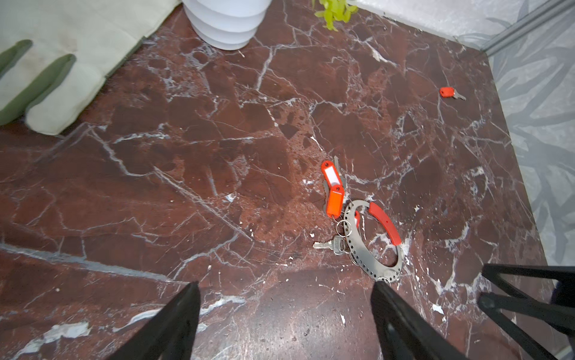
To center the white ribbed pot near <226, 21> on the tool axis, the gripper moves 6.8 centimeters left and 13.7 centimeters up.
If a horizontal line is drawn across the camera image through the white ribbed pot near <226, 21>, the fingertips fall below it.
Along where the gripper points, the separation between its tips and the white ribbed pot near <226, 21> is 23.4 centimeters.
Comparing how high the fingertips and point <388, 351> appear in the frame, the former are higher.
